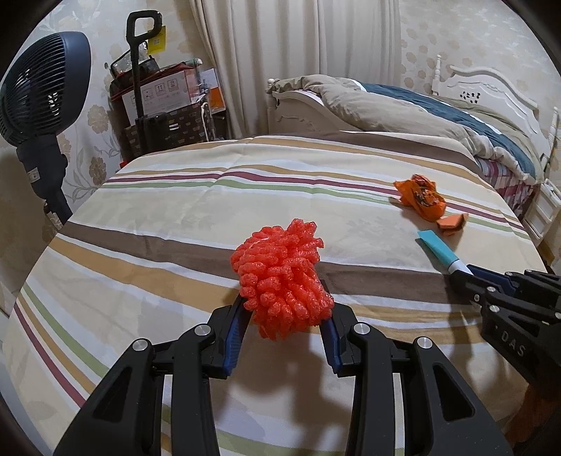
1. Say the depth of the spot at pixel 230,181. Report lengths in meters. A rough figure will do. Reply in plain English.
The camera sees the spot at pixel 230,181 at a depth of 0.26 meters.
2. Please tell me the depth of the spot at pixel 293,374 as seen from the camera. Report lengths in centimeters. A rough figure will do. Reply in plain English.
Along the camera's viewing axis, the spot at pixel 293,374 is 11 centimeters out.
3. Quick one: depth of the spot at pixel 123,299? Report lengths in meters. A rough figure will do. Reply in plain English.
Relative to the camera, the spot at pixel 123,299 sits at a depth of 0.14 meters.
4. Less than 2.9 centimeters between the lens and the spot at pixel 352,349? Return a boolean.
false
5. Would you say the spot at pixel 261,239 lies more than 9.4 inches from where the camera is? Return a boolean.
false
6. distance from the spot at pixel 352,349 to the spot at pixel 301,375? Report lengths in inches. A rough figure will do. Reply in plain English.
The distance from the spot at pixel 352,349 to the spot at pixel 301,375 is 2 inches.
